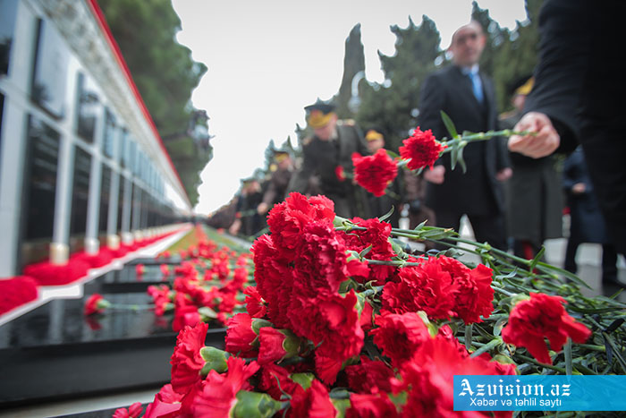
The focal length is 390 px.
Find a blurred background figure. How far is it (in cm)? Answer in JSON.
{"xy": [480, 155], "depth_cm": 222.5}
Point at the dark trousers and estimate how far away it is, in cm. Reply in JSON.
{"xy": [478, 226], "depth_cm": 225.6}
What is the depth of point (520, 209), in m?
2.938
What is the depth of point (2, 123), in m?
2.382
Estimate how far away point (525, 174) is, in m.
2.923
